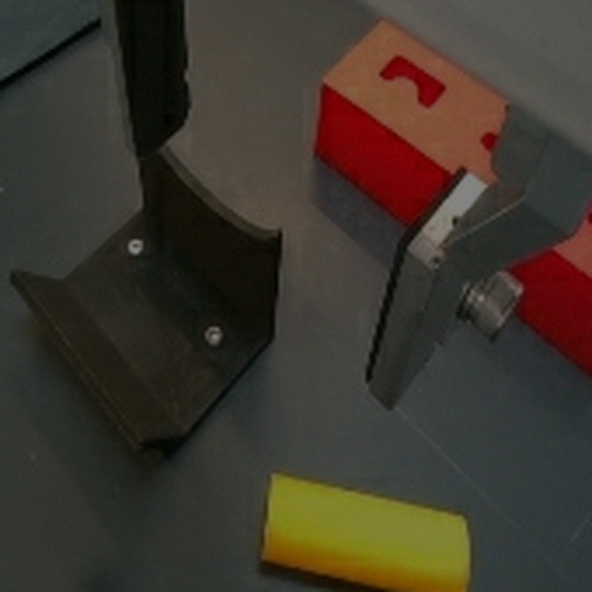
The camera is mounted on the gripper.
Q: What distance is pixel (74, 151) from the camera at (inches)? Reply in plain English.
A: Roughly 16.0in.
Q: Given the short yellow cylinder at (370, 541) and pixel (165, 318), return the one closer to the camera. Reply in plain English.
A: The short yellow cylinder at (370, 541) is nearer the lens.
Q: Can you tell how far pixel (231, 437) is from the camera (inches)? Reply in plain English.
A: It's about 12.2in away.
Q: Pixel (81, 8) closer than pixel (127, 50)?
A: No
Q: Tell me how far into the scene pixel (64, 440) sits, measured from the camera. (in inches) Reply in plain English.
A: 11.7in, roughly.
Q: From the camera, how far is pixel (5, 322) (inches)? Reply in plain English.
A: Somewhere near 13.0in.
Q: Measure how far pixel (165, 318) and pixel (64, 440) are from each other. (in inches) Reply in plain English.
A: ~3.2in
